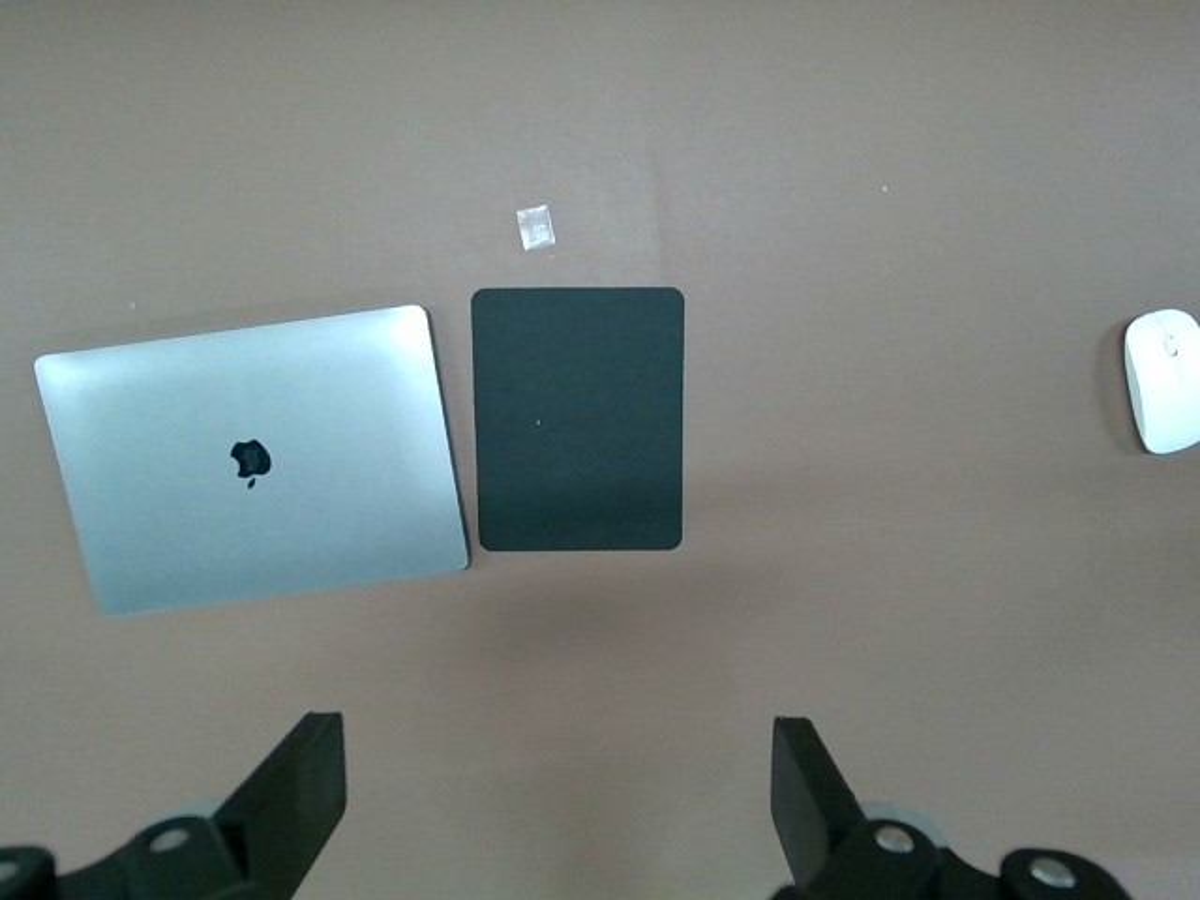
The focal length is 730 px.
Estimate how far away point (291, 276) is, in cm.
55.1
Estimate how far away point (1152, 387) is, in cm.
55.6
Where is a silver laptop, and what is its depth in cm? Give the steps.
Position in the image: (265, 460)
Edges: (67, 488), (447, 436)
Size in the image = √((447 − 67)² + (488 − 436)²) = 384 px
Real size ≈ 30.1 cm
Depth = focal length × real size / size in the image = 730 × 30.1 / 384 = 57.2 cm
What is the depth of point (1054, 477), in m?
0.58
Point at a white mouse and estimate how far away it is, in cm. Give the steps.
Position in the image: (1159, 338)
Edges: (1162, 310), (1162, 452)
Size in the image = 452 − 310 = 142 px
Real size ≈ 11.1 cm
Depth = focal length × real size / size in the image = 730 × 11.1 / 142 = 57.1 cm
